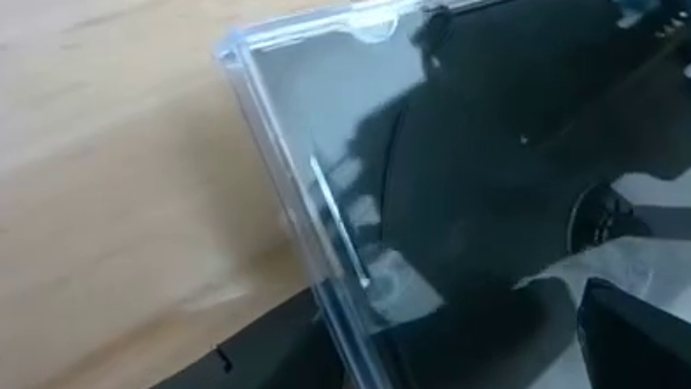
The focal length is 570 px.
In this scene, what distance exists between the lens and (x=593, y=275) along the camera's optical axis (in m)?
0.103

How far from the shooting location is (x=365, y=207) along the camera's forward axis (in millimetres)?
86

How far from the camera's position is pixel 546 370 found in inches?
3.79

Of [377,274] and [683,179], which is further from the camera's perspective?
[683,179]

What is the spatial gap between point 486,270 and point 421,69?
0.035 meters

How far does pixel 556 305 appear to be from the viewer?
0.098 m

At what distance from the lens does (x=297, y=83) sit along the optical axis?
0.276 ft

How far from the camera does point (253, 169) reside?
99 mm

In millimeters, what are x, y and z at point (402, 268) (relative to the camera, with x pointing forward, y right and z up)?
(87, 9, -11)

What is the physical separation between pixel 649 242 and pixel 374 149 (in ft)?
0.211

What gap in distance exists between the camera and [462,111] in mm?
96

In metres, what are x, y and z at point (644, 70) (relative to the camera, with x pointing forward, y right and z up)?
(0.115, 0.064, 0.027)

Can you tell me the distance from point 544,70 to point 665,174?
0.127 feet

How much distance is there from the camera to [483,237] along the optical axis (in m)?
0.095

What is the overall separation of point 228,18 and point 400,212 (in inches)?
1.77

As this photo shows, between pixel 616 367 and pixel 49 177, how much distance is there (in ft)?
0.298

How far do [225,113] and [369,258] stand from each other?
0.035 metres

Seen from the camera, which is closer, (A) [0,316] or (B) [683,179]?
(A) [0,316]

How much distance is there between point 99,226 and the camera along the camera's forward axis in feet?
0.293

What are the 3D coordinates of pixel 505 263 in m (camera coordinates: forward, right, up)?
(0.096, 0.028, -0.012)
